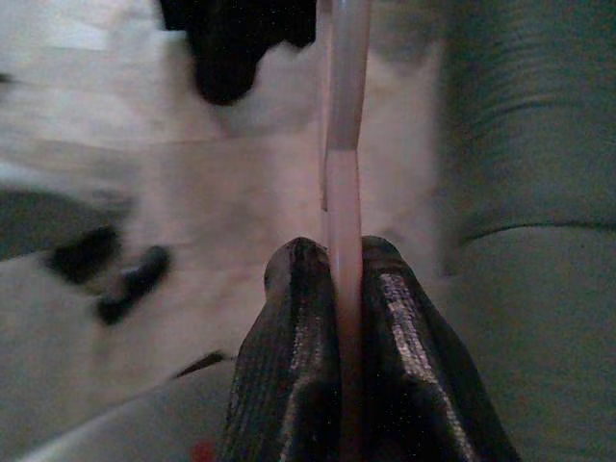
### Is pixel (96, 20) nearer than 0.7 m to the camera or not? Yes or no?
no

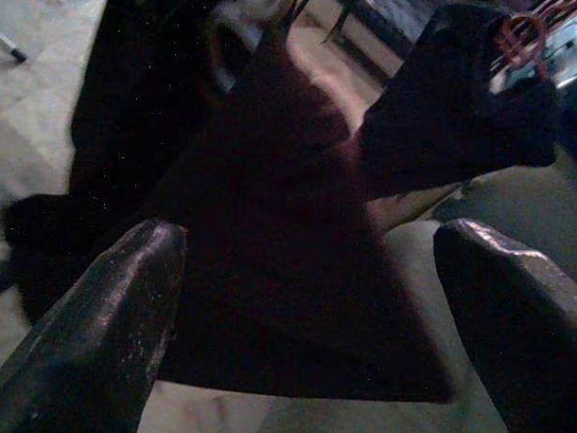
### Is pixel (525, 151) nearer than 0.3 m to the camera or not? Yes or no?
no

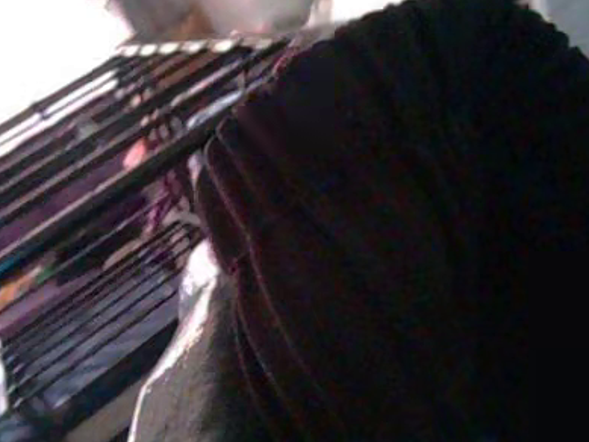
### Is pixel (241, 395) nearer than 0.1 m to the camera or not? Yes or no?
yes

